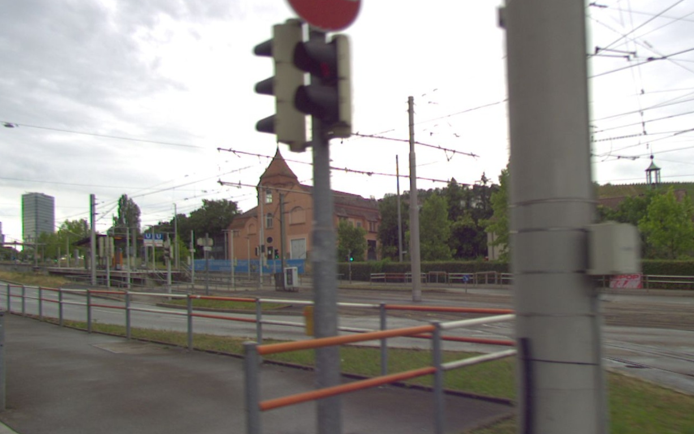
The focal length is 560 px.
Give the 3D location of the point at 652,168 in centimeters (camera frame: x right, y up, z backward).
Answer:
(3171, 492, -5645)

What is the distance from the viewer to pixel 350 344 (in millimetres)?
11573

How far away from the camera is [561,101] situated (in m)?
3.23

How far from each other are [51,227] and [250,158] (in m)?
49.6

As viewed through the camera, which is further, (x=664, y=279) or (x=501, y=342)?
(x=664, y=279)

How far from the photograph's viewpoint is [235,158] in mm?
28867

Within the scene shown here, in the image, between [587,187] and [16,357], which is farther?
[16,357]

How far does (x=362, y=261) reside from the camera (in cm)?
6624

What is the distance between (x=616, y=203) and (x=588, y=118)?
6031 centimetres

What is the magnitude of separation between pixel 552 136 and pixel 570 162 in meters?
0.17

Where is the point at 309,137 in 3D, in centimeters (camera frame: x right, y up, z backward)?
(-24, 50, -381)

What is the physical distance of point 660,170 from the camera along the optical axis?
186 feet

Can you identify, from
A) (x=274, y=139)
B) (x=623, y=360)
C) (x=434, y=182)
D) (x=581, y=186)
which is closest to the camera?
(x=581, y=186)

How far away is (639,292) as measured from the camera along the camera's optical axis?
3235 centimetres

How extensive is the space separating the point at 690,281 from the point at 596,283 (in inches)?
1363

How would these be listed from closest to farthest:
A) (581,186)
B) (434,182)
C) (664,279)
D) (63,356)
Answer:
(581,186)
(63,356)
(434,182)
(664,279)

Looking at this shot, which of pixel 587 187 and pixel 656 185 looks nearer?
pixel 587 187

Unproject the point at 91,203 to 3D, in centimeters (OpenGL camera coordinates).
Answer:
(-1961, 88, -4582)

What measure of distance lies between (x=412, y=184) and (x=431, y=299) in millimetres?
6822

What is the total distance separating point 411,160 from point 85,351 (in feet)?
58.1

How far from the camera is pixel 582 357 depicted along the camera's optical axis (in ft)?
29.5

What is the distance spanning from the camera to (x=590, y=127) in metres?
3.24

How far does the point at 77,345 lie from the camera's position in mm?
11728
